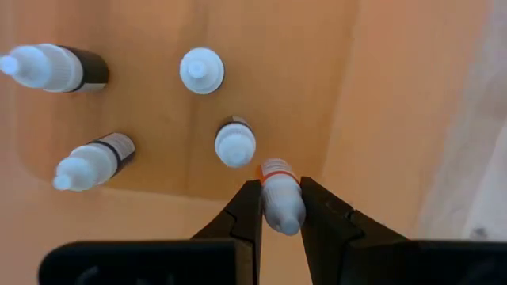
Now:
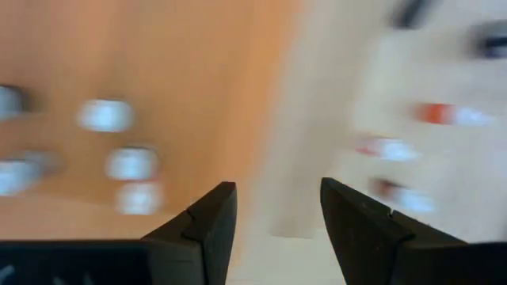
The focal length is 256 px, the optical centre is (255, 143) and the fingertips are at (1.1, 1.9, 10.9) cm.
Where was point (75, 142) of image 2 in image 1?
[157, 120]
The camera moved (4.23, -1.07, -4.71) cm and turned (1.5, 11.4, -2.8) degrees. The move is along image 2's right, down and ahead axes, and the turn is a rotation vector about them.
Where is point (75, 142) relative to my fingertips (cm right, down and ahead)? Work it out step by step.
In image 1: (157, 120)
Lens distortion: small
Without the rotation = (157, 120) rotated by (-1.5, -11.4, 2.8) degrees = (94, 118)
Disparity in y = 118 - 142 = -24 px
Pixels from centre = 118 - 143 = -25 px
Depth = (focal length · move down - pixels from centre · move ahead) / disparity = (256 · (-1.07) - (-25) · (-4.71)) / (-24) = (-273.92 - 117.75) / (-24) = -391.67 / (-24) = 16.3 cm
Right of the camera = (x - centre x) · depth / focal length = (75 - 255) · 16.3 / 256 = -11.5 cm
Down from the camera = (y - centre y) · depth / focal length = (142 - 143) · 16.3 / 256 = -0.1 cm
Offset = (right, down, depth) - fingertips = (-11.5, -0.1, 16.3) - (1.1, 1.9, 10.9) = (-12.6, -2.0, 5.4) cm
Would the fingertips close on that exact spot? no
